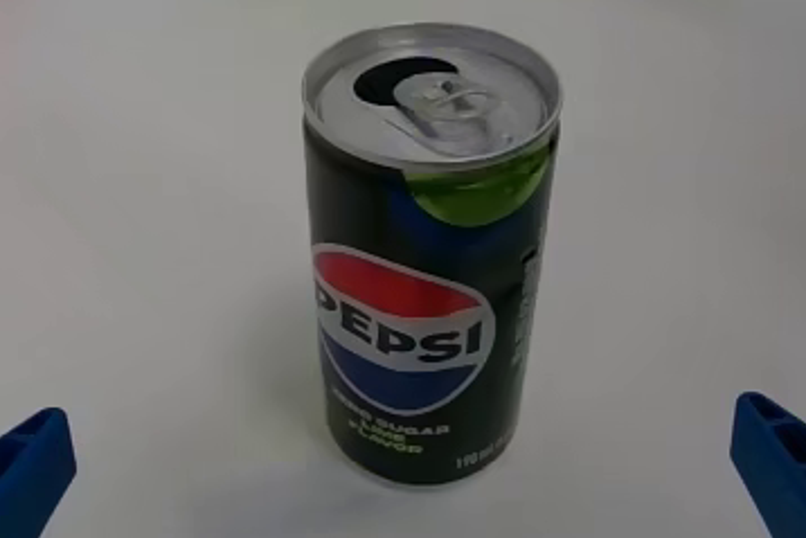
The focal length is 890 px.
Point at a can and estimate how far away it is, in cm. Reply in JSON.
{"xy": [428, 262], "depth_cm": 17.2}
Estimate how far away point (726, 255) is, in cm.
28.8
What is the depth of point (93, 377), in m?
0.25
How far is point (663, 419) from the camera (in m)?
0.24
